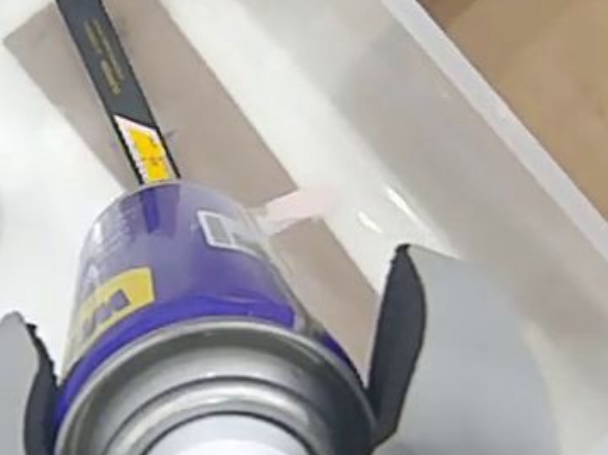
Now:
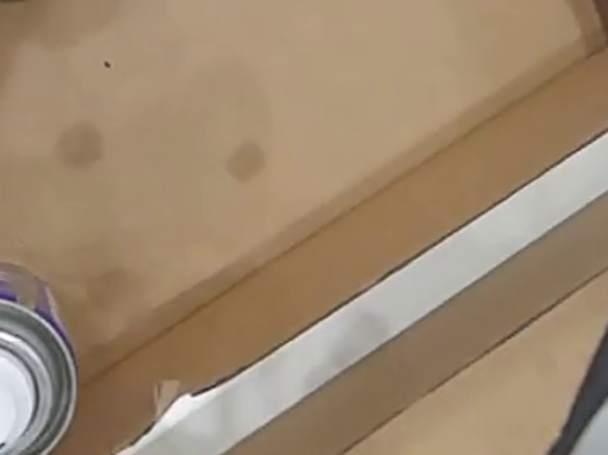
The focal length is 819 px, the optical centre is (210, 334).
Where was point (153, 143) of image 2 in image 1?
out of view
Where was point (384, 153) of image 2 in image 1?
out of view
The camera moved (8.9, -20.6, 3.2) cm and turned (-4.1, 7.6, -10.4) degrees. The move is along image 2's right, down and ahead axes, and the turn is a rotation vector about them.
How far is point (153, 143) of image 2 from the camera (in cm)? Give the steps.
Same point in image 1: out of view, so can't triangulate
Depth by eye ≈ 27.6 cm
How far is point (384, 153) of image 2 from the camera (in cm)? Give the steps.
Same point in image 1: out of view, so can't triangulate
Depth by eye ≈ 29.5 cm
